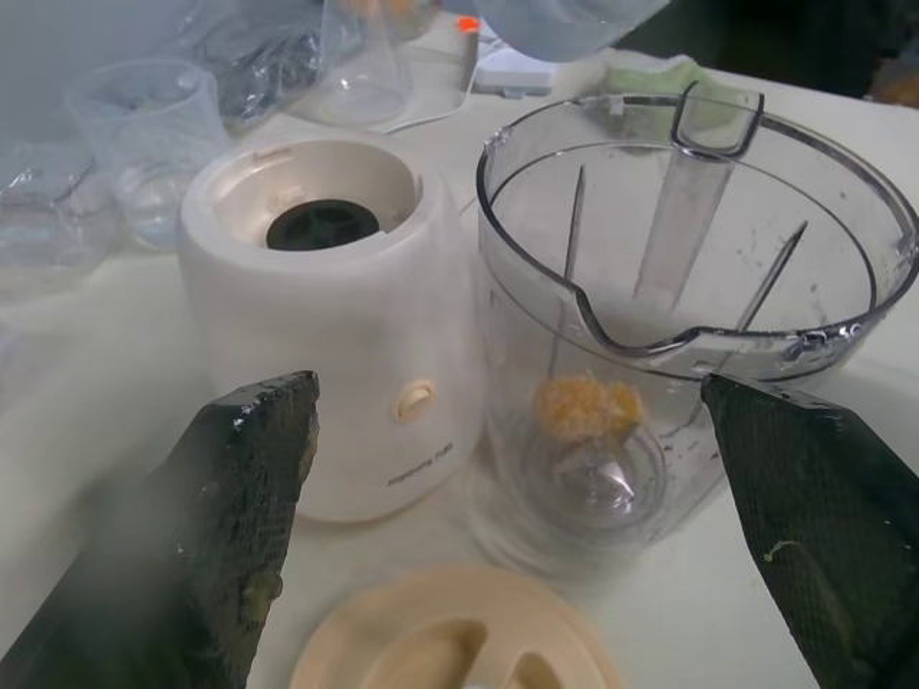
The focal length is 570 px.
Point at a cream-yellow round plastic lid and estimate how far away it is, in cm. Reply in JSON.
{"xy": [464, 625], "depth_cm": 22.7}
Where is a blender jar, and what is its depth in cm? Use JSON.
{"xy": [671, 240], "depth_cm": 23.6}
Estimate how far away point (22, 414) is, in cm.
32.5
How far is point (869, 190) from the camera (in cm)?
17.1
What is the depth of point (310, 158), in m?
0.24
